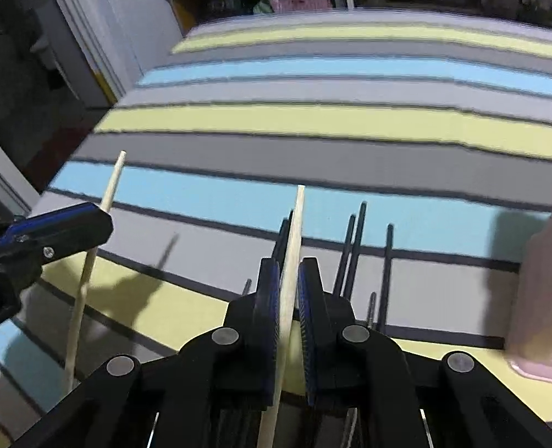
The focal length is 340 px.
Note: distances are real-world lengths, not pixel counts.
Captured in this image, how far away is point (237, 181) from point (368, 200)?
4.39 inches

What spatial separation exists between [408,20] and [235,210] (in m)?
0.39

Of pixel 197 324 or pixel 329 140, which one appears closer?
pixel 197 324

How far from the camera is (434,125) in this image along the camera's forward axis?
0.27 metres

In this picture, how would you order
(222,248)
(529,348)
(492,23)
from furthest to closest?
1. (492,23)
2. (222,248)
3. (529,348)

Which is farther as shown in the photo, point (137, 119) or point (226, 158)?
point (137, 119)

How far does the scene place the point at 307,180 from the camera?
268mm

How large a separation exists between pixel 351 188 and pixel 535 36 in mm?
398

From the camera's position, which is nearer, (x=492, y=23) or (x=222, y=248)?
(x=222, y=248)

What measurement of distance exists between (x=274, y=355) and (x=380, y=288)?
138 mm

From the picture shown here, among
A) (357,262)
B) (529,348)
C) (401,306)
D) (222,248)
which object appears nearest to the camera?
(529,348)

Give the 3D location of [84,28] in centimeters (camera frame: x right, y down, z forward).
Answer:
(-75.0, -72.4, 98.7)

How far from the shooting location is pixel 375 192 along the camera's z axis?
0.801ft

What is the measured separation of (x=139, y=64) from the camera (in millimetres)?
1184

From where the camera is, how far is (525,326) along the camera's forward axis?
135 mm

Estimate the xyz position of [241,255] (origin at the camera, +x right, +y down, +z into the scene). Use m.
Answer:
(-0.025, 0.023, 0.243)

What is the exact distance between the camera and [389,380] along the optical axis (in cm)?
6.6

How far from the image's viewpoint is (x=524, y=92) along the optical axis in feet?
0.87

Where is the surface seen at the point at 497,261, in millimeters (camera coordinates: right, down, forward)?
(144, 29, 187)

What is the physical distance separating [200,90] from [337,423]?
384 mm

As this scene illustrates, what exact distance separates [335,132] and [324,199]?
3.00 inches

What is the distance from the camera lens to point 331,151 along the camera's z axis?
0.28 meters

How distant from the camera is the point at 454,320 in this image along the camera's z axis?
0.578 feet
